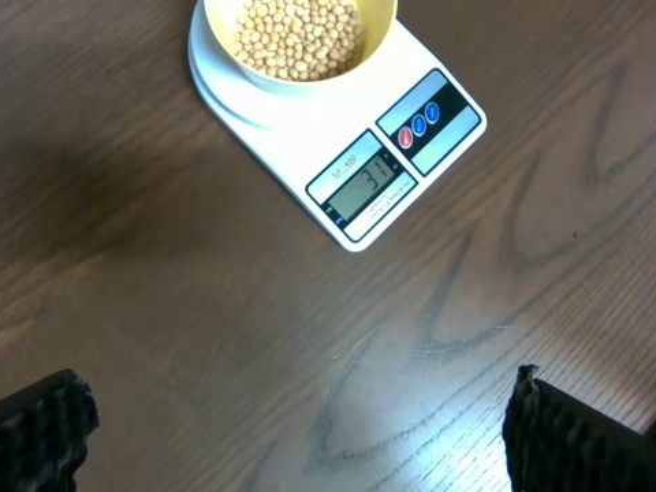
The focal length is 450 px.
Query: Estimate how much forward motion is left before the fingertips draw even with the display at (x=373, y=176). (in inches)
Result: 9.7
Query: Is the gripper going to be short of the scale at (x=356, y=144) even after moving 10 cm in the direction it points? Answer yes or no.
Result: yes
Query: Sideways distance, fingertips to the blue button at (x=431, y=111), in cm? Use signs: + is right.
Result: +9.7
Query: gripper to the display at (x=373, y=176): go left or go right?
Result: right
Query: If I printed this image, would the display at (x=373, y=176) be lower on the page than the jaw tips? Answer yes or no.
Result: no
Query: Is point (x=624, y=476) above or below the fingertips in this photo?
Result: below
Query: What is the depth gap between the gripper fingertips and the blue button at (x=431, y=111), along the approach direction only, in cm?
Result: 27.7
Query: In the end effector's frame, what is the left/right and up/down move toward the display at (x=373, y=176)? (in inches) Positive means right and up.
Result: [+2.1, -1.0]
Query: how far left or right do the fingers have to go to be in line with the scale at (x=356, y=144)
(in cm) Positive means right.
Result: +3.9
